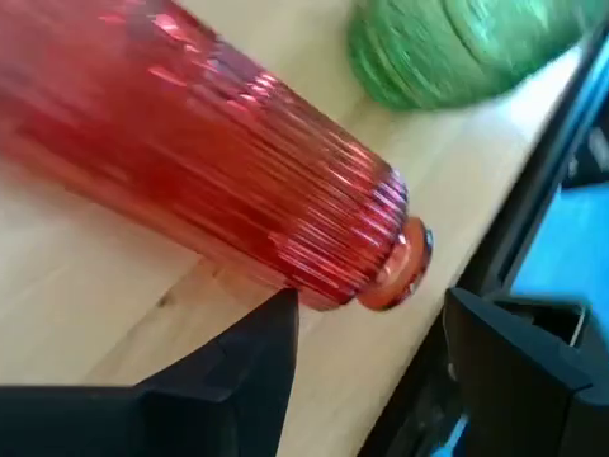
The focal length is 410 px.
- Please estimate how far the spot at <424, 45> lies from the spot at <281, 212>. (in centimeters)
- Somewhere around 8.1 cm.
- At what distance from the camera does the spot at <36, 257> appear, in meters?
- That's 0.116 m.
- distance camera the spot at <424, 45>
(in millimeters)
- Maybe 135 mm.
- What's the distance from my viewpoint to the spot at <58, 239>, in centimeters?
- The depth is 11.9 cm.
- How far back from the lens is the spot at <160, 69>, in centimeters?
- Around 9.1 cm.
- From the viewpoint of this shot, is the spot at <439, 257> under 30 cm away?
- yes
